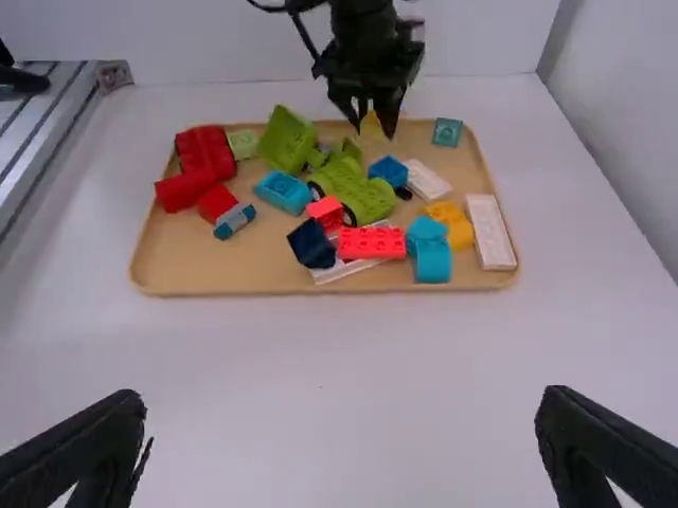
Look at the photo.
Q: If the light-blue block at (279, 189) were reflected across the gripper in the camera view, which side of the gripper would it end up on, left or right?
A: Right.
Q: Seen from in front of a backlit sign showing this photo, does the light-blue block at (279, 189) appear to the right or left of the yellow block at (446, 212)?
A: Left.
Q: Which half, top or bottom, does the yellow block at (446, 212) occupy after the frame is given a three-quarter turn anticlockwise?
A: Bottom.
